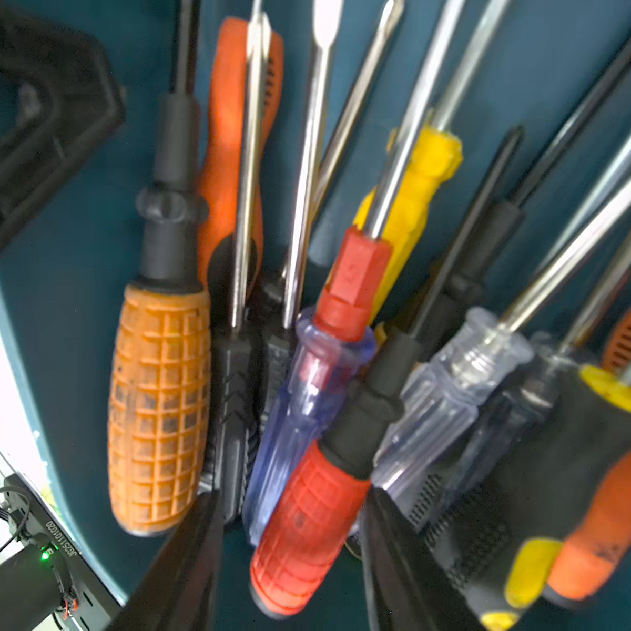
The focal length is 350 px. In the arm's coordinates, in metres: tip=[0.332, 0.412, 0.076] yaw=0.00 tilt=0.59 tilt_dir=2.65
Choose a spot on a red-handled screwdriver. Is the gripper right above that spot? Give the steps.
Red-handled screwdriver: at (311, 525)
Where the gripper would land: (288, 511)
Error right in the image: about 0.009 m
Error up in the image: about 0.002 m
Image right, in the arm's axes = (cos(yaw), sin(yaw)) = (cos(0.00), sin(0.00)) = (1.000, 0.000)
Image up, in the arm's axes = (-sin(yaw), cos(yaw)) = (0.000, 1.000)
Move = error right * image right + error up * image up = 0.009 * (1.000, 0.000) + 0.002 * (0.000, 1.000) = (0.009, 0.002) m
Goal = tip + move = (0.332, 0.412) + (0.009, 0.002) = (0.341, 0.414) m
Distance to move = sqrt(0.009^2 + 0.002^2) = 0.009 m
Lined up (within 0.02 m)? 0.009 < 0.02, so yes
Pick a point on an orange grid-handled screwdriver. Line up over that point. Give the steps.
Orange grid-handled screwdriver: at (162, 409)
Where the gripper would land: (288, 511)
Error right in the image: about -0.028 m
Error up in the image: about 0.027 m
Image right, in the arm's axes = (cos(yaw), sin(yaw)) = (cos(0.00), sin(0.00)) = (1.000, 0.000)
Image up, in the arm's axes = (-sin(yaw), cos(yaw)) = (0.000, 1.000)
Move = error right * image right + error up * image up = -0.028 * (1.000, 0.000) + 0.027 * (0.000, 1.000) = (-0.028, 0.027) m
Goal = tip + move = (0.332, 0.412) + (-0.028, 0.027) = (0.304, 0.439) m
Distance to move = sqrt((-0.028)^2 + 0.027^2) = 0.039 m
Lined up to begin with (within 0.02 m)? 0.039 >= 0.02, so no
